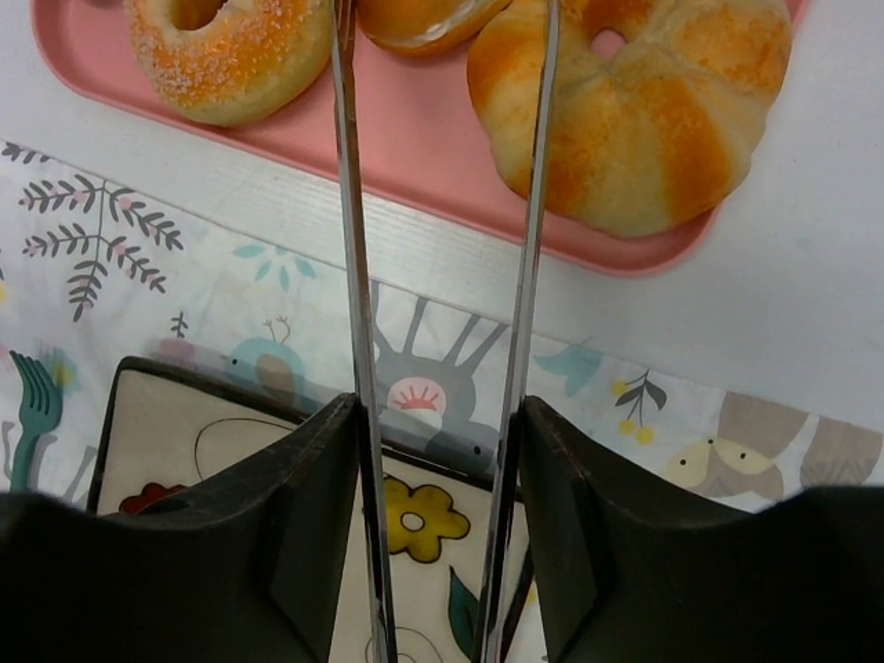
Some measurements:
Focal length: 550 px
**how much left or right till im lined up with the pink tray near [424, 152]**
Should be 6mm left.

**Looking at this photo, what's the depth of the croissant near [658, 127]?**
Close to 170mm.

**What's the approach-axis offset to the pink tray from the fingertips?**
Still 126mm.

**Follow the gripper's pointing line: does it get within 40mm of the croissant near [658, 127]?**
nope

